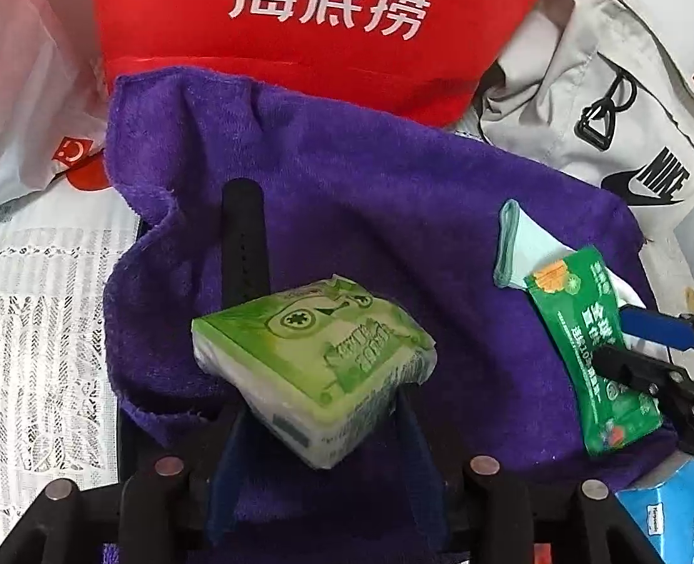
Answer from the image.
Estimate the distance from the camera to the surface at (344, 514). Roughly is fine.
Seen from the camera, the surface at (344, 514) lies at a depth of 13 centimeters.
Estimate the distance from the camera to the surface at (425, 80). Roughly is fine.
Seen from the camera, the surface at (425, 80) lies at a depth of 20 centimeters.
Estimate the distance from the camera to the surface at (547, 469). Roughly is fine.
Seen from the camera, the surface at (547, 469) lies at a depth of 17 centimeters.
Estimate the distance from the camera to the surface at (176, 513). Roughly is fine.
Seen from the camera, the surface at (176, 513) lies at a depth of 6 centimeters.
Estimate the distance from the camera to the surface at (50, 204). Roughly is fine.
Seen from the camera, the surface at (50, 204) lies at a depth of 15 centimeters.
Estimate the distance from the camera to the surface at (576, 270). Roughly is fine.
Seen from the camera, the surface at (576, 270) lies at a depth of 20 centimeters.
What depth would a depth sensor at the camera report for the surface at (633, 473)? Roughly is fine.
The camera sees the surface at (633, 473) at a depth of 15 centimeters.
Give me the direct distance from the surface at (576, 270) to the surface at (50, 204). Roughly is fine.
The surface at (50, 204) lies at a distance from the surface at (576, 270) of about 29 centimeters.
